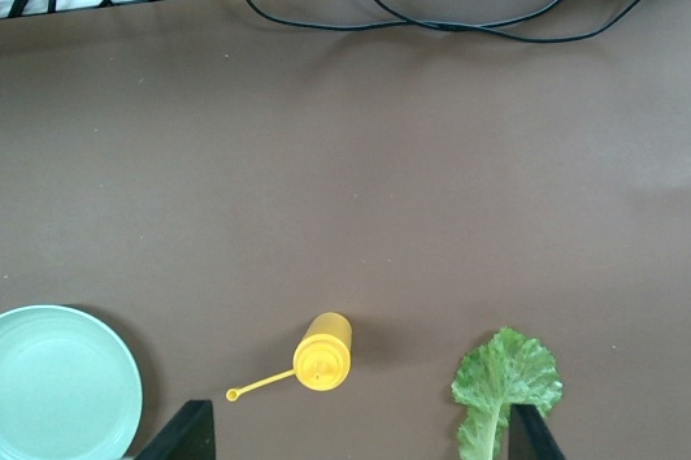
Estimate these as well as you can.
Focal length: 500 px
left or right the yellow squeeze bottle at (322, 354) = left
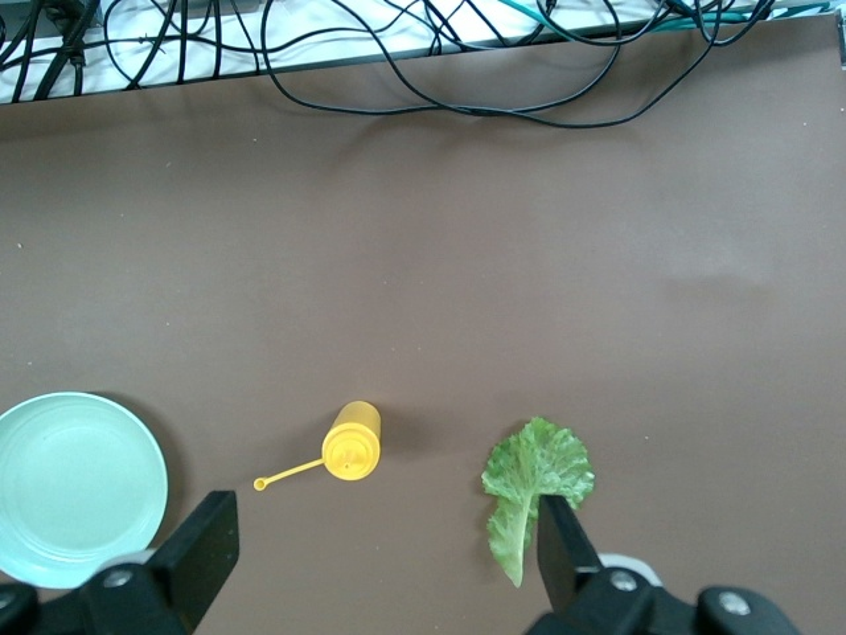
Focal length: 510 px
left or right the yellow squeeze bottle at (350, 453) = left
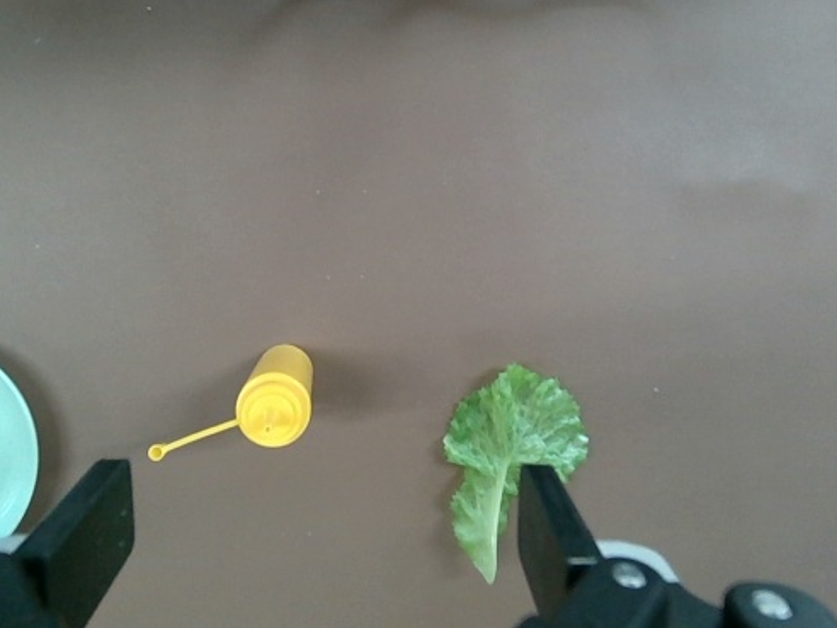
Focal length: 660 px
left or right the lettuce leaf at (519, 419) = right
